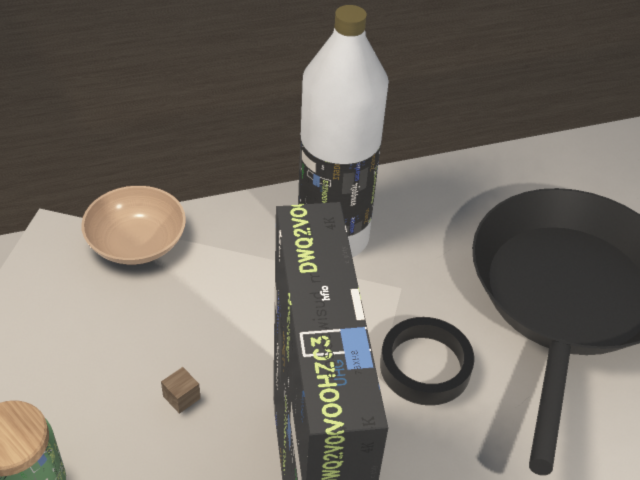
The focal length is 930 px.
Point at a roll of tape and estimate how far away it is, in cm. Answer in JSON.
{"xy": [415, 387], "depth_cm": 95.2}
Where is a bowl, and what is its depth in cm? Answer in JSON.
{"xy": [133, 224], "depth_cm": 111.5}
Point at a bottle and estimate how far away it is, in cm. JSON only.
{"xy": [343, 125], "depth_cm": 94.3}
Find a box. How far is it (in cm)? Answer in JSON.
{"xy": [323, 353], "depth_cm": 65.0}
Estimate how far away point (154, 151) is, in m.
2.41
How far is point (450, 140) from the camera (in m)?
2.49
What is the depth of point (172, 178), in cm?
234.5
